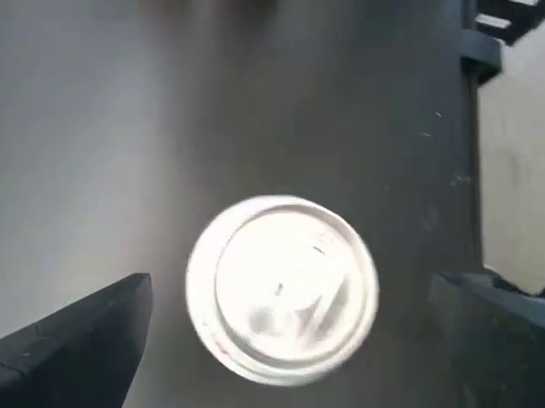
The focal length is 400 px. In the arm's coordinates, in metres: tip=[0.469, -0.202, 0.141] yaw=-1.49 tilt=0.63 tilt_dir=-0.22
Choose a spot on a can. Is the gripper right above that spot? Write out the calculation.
Can: pixel (283, 291)
Going straight down, the gripper lands at: (278, 296)
Gap right in the image: about 0.002 m
Gap up in the image: about 0.001 m
Image right, in the arm's axes = (cos(yaw), sin(yaw)) = (cos(-1.49), sin(-1.49)) = (0.081, -0.997)
Image up, in the arm's axes = (-sin(yaw), cos(yaw)) = (0.997, 0.081)
Move = gap right * image right + gap up * image up = 0.002 * (0.081, -0.997) + 0.001 * (0.997, 0.081) = (0.001, -0.002) m
New position = tip + move = (0.469, -0.202) + (0.001, -0.002) = (0.470, -0.204) m
Length of the move = sqrt(0.001^2 + (-0.002)^2) = 0.002 m
Lined up (within 0.02 m)? 0.002 < 0.02, so yes
